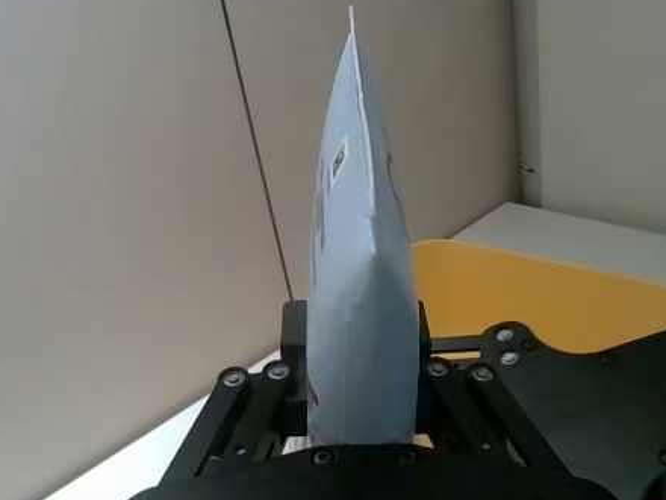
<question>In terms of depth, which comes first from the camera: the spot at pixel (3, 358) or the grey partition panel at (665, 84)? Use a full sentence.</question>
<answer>Of the spot at pixel (3, 358) and the grey partition panel at (665, 84), the camera is closer to the spot at pixel (3, 358).</answer>
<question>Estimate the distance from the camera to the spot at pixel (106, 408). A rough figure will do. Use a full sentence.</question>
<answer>The distance from the camera to the spot at pixel (106, 408) is 0.55 meters.</answer>
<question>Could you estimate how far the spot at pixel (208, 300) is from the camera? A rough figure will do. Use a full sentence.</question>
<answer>In camera coordinates, the spot at pixel (208, 300) has a depth of 0.62 meters.</answer>
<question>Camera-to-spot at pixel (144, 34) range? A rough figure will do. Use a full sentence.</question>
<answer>The estimated depth of the spot at pixel (144, 34) from the camera is 0.50 meters.</answer>
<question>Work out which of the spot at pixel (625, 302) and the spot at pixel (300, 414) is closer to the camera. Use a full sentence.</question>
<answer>Comparing the spot at pixel (625, 302) and the spot at pixel (300, 414), the smaller distance from the camera belongs to the spot at pixel (300, 414).</answer>
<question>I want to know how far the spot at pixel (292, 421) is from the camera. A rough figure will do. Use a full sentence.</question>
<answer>The spot at pixel (292, 421) has a depth from the camera of 0.16 meters.</answer>
